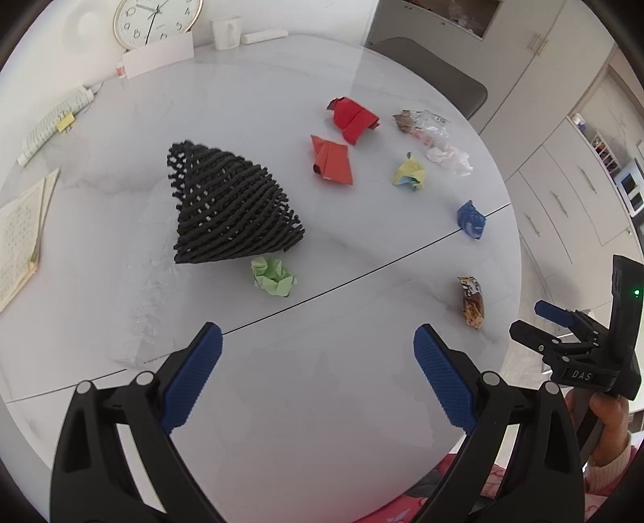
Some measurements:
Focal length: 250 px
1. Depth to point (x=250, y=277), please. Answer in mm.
228 mm.
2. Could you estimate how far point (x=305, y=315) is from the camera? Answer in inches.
8.8 in.
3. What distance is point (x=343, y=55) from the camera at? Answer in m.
0.495 m.
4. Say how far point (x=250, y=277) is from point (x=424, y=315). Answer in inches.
7.2 in.
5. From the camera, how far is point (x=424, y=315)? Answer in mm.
242 mm.
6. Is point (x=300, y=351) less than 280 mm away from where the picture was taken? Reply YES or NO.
YES.
